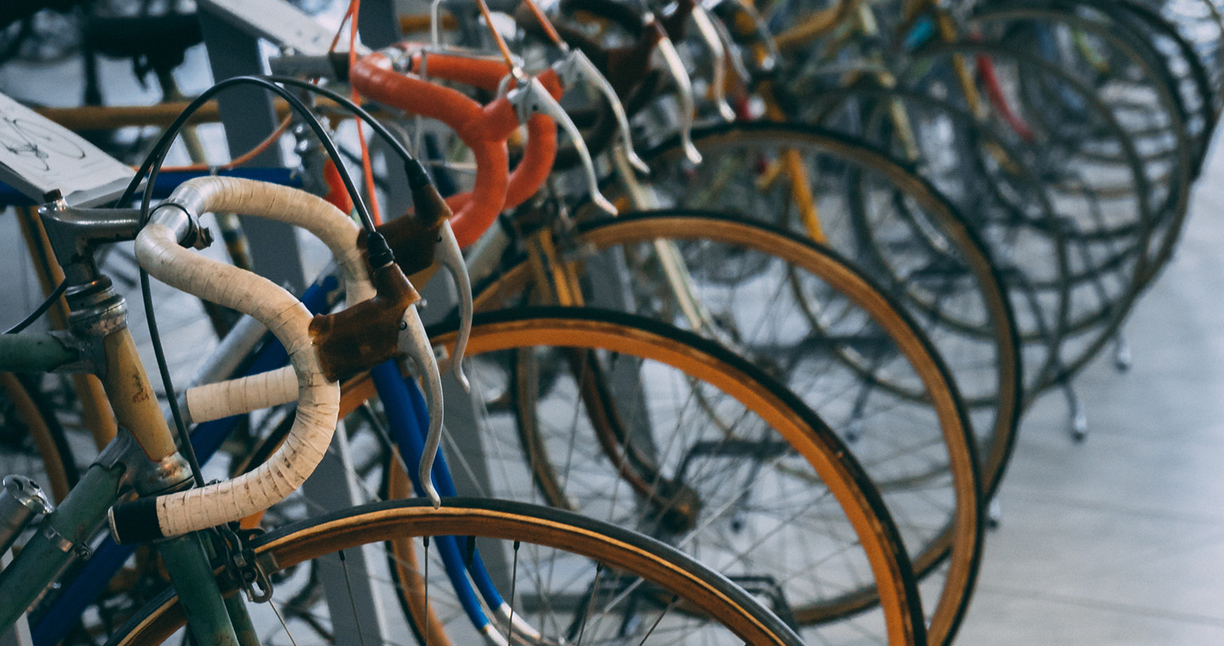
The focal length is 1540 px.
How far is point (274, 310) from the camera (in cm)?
85.0
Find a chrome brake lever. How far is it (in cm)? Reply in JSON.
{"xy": [433, 394], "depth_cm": 88.3}
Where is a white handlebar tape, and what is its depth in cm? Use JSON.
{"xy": [281, 327], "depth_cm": 85.3}
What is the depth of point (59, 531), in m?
0.957
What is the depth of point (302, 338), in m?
0.855
